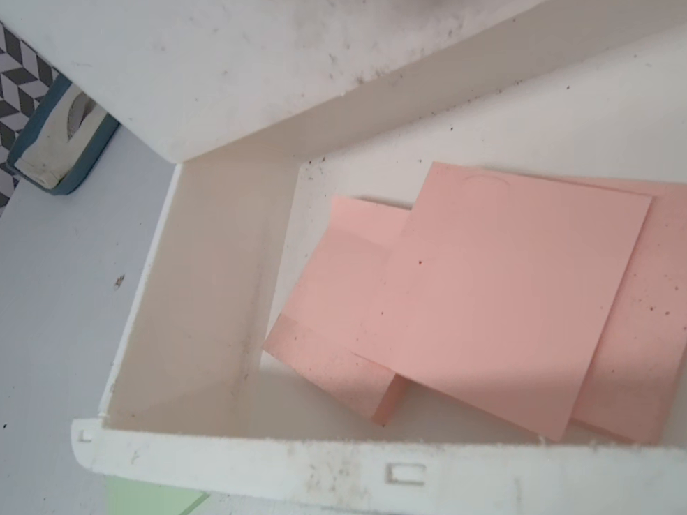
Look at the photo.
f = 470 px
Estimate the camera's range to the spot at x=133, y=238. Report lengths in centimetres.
About 34.2 cm.
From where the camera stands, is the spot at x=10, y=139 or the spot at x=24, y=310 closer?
The spot at x=24, y=310.
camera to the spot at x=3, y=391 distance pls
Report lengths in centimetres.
About 34.6 cm.
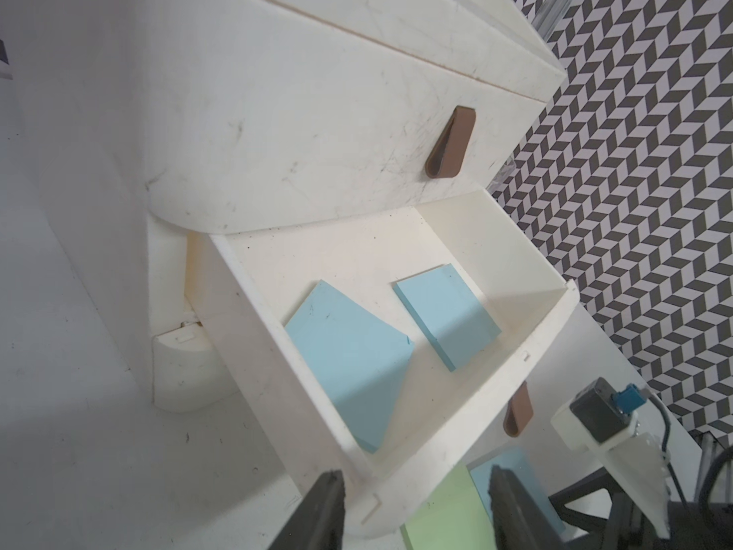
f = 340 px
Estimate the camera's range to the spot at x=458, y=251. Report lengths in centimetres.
About 32.1 cm.
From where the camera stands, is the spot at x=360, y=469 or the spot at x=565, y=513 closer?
The spot at x=360, y=469.
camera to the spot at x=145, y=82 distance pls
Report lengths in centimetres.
About 9.8 cm.
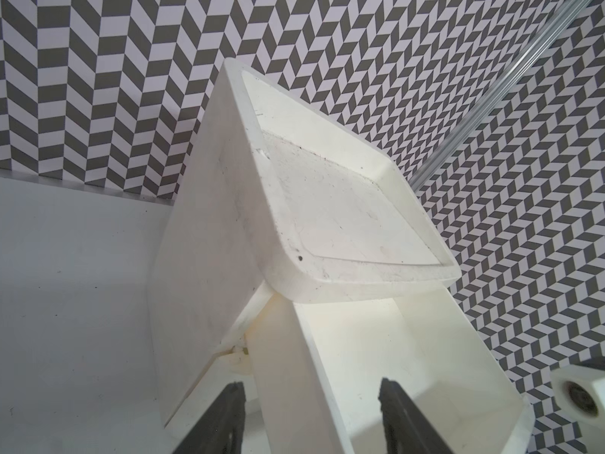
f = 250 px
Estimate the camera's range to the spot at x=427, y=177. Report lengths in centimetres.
About 83.2 cm.
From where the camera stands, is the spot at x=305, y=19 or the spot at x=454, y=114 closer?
The spot at x=305, y=19.
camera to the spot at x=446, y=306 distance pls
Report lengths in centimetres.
About 32.2 cm.
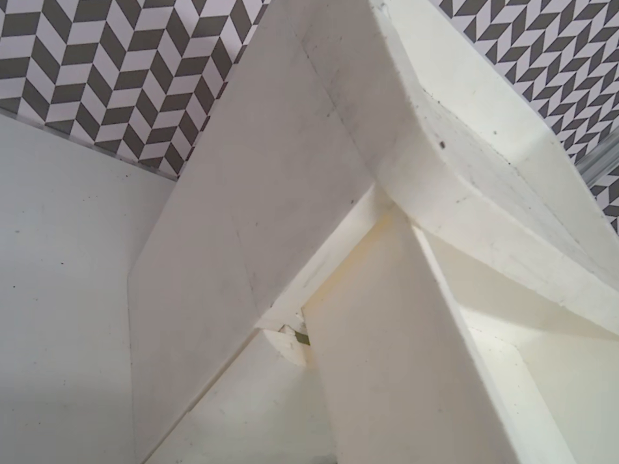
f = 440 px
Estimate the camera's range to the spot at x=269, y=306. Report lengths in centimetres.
About 19.8 cm.
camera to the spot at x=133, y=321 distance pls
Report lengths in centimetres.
About 33.2 cm.
